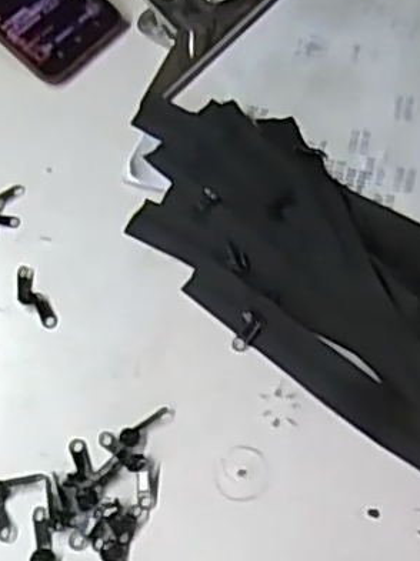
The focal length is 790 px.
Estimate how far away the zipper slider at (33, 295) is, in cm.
43.6
